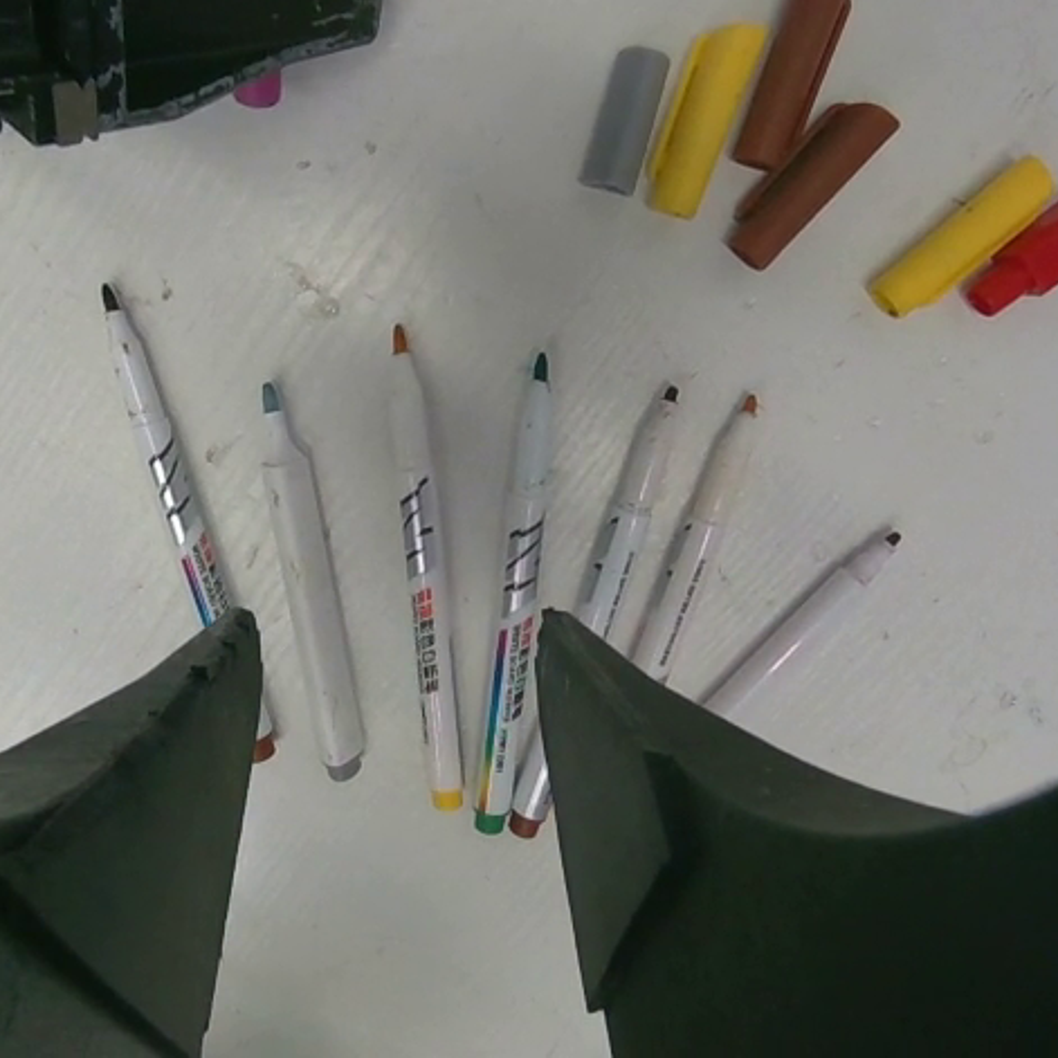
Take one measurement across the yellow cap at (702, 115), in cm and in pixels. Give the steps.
Real size ~ 1.4 cm
Opposite edges: (672, 103), (730, 126)
Apparent size = sqrt((730 - 672)**2 + (126 - 103)**2) = 62 px
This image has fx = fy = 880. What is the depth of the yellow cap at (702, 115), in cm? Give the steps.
Distance = focal length * real size / apparent size = 880 * 1.4 / 62 = 19.9 cm
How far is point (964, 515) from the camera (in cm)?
22.7
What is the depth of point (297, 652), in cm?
24.8
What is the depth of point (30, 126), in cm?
12.4
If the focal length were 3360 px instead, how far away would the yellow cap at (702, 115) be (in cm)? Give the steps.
Distance = focal length * real size / apparent size = 3360 * 1.4 / 62 = 75.9 cm
